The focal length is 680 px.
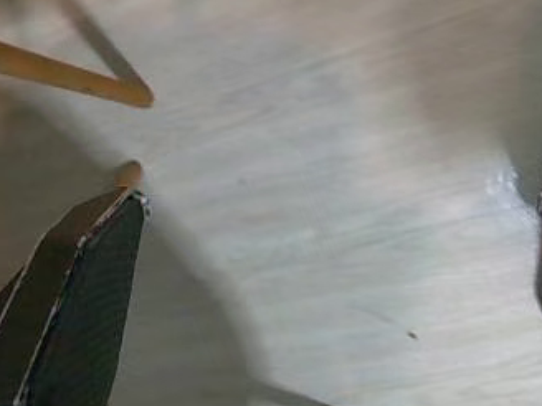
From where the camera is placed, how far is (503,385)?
0.65 meters

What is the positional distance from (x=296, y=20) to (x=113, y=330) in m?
0.56

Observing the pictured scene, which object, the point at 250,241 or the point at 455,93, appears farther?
the point at 250,241

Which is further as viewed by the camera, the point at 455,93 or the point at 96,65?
the point at 96,65

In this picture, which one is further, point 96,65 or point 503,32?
point 96,65

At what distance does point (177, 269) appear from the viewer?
741 millimetres

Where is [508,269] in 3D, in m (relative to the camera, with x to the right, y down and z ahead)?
(0.216, 0.061, 0.615)

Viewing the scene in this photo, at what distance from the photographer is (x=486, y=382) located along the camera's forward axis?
65.2 cm

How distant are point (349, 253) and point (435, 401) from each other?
0.17 meters

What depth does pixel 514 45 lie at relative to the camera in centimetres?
55.6

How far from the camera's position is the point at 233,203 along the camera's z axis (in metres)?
0.69

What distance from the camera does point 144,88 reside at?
0.69 metres

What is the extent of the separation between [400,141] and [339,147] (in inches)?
2.31

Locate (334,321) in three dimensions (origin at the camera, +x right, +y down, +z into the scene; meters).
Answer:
(0.064, 0.117, 0.689)

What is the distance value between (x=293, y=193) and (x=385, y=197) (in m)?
0.09

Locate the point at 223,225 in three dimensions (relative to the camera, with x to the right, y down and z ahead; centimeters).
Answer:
(-4.8, 2.2, 70.6)

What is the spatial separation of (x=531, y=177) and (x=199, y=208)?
33.0 cm

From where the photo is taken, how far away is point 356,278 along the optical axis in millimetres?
667

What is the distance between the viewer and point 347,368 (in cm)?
69.8

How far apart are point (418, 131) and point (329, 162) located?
0.09 m

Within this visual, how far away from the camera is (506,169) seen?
0.59m
